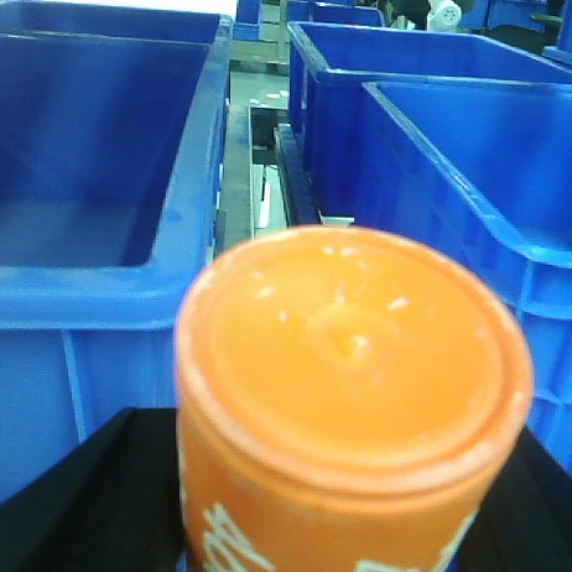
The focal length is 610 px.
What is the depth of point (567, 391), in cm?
31.0
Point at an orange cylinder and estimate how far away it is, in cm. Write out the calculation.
Location: (351, 373)
Edges: (177, 410), (528, 410)
Size in the image = 528 − 177 = 351 px
Real size ≈ 4.4 cm
Distance = focal length × real size ÷ size in the image = 610 × 4.4 ÷ 351 = 7.6 cm
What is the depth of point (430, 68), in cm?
102.4
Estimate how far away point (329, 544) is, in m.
0.073
